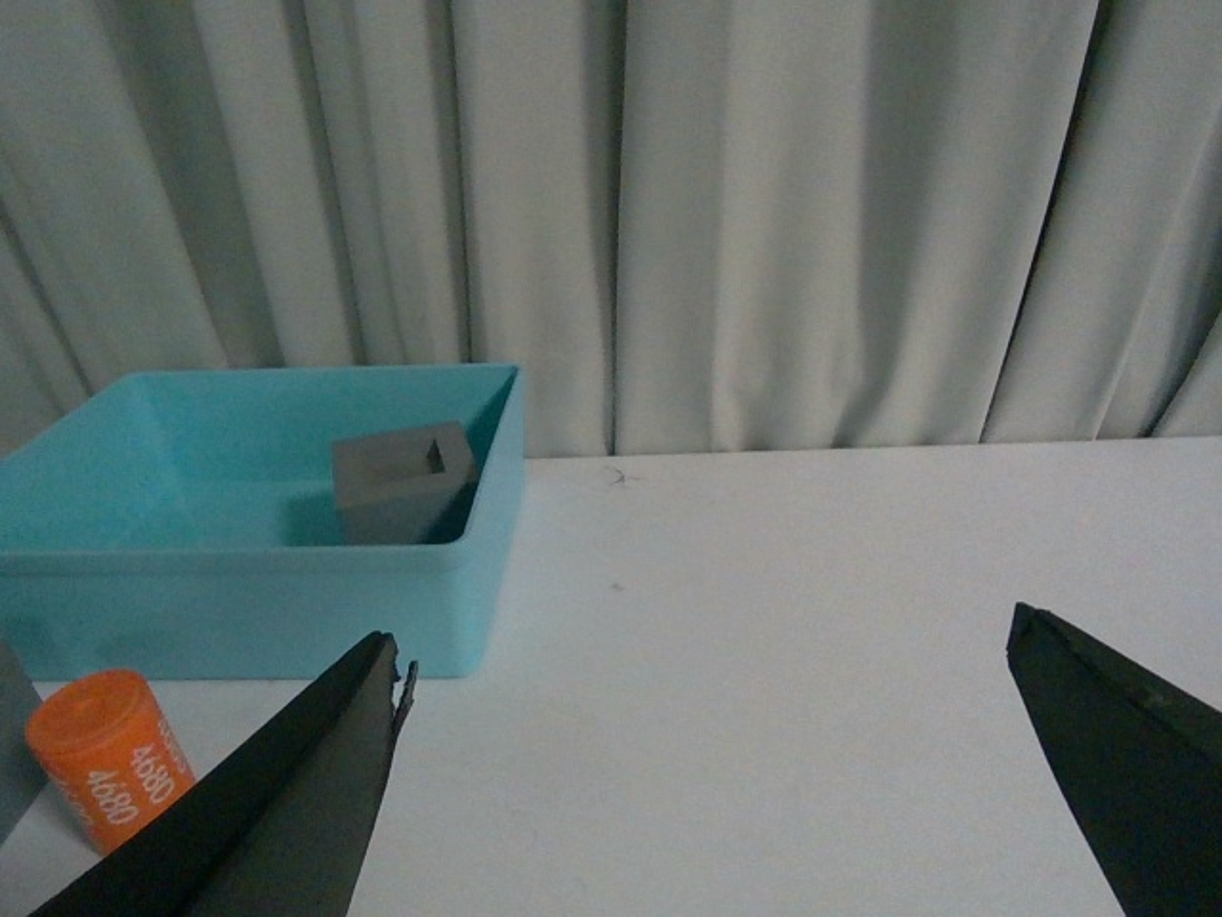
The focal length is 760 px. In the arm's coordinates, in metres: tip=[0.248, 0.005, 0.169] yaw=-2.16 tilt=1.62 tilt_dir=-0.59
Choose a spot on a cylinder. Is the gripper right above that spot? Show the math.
Cylinder: at (113, 755)
Where the gripper would land: below the picture
Gap right in the picture ~ -0.226 m
Gap up in the picture ~ 0.147 m
Picture right, in the arm's axes = (cos(yaw), sin(yaw)) = (cos(-2.16), sin(-2.16)) = (-0.556, -0.831)
Picture up, in the arm's axes = (-sin(yaw), cos(yaw)) = (0.831, -0.556)
Move = gap right * picture right + gap up * picture up = -0.226 * (-0.556, -0.831) + 0.147 * (0.831, -0.556) = (0.248, 0.106) m
Goal = tip + move = (0.248, 0.005) + (0.248, 0.106) = (0.496, 0.111) m
Distance to move = sqrt(0.248**2 + 0.106**2) = 0.270 m
Lined up (within 0.02 m)? 0.270 >= 0.02, so no
